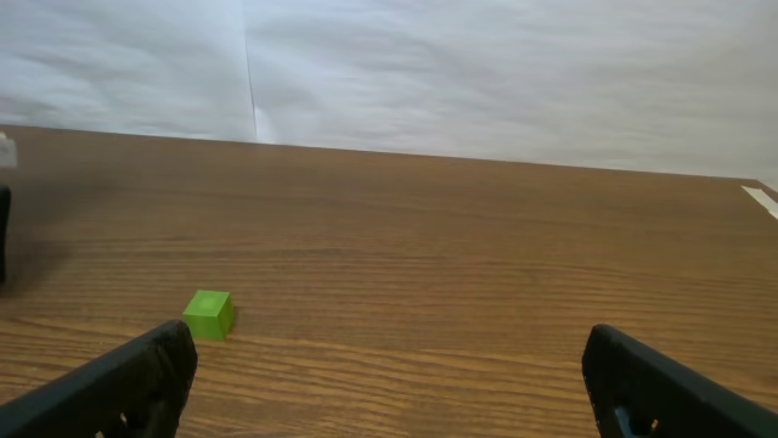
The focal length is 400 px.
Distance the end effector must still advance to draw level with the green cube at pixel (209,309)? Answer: I'd say 161 millimetres.
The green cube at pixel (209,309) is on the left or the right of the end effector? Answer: Hmm, left.
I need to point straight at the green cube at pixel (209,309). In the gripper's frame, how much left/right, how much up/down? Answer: Move the gripper 140 millimetres to the left and 129 millimetres down.
